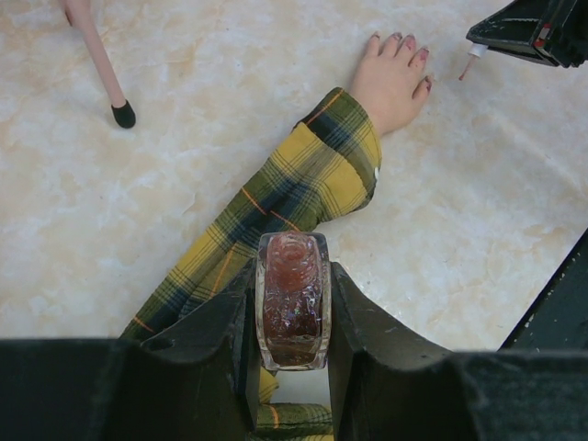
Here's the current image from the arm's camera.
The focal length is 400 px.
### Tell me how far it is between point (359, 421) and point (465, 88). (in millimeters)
approximately 520 mm

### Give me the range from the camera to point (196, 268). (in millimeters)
approximately 327 mm

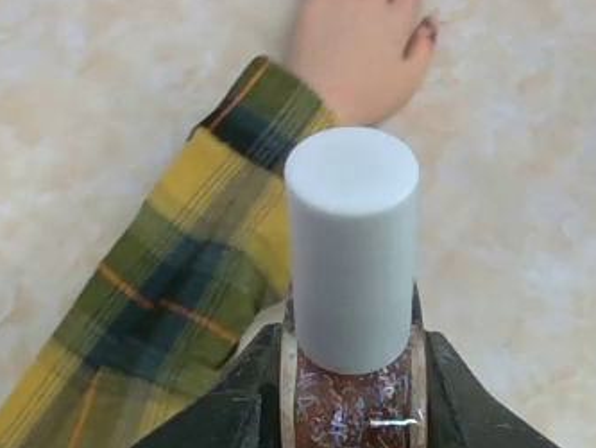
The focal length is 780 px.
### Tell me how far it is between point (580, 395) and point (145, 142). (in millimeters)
approximately 285 mm

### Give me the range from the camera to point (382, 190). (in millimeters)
approximately 85 mm

